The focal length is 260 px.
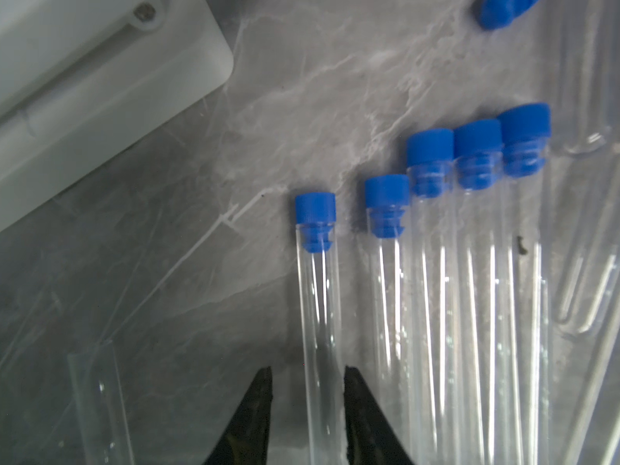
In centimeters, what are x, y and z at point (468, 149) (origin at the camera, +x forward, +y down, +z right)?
(8.9, -2.7, 5.4)

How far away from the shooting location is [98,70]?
8.8 centimetres

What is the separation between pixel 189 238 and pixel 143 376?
2.38 inches

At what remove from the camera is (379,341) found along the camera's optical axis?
10.2 centimetres

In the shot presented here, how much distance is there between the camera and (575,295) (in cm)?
9.4

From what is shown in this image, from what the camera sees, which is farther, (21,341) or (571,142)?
(21,341)

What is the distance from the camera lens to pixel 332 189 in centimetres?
10.5

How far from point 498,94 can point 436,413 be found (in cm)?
11.7

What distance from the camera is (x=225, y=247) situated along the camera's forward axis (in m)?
0.110

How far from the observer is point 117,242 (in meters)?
0.117

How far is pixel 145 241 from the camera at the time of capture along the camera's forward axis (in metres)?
0.115

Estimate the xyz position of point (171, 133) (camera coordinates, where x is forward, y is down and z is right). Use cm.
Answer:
(11.4, -4.0, -6.0)

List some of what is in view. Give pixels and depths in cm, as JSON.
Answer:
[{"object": "small bright blue plastic stoppers", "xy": [431, 147], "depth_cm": 8.9}]

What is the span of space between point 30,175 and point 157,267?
0.057 meters

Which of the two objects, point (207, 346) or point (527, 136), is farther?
point (207, 346)

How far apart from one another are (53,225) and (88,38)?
87 millimetres

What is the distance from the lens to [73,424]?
4.68 inches
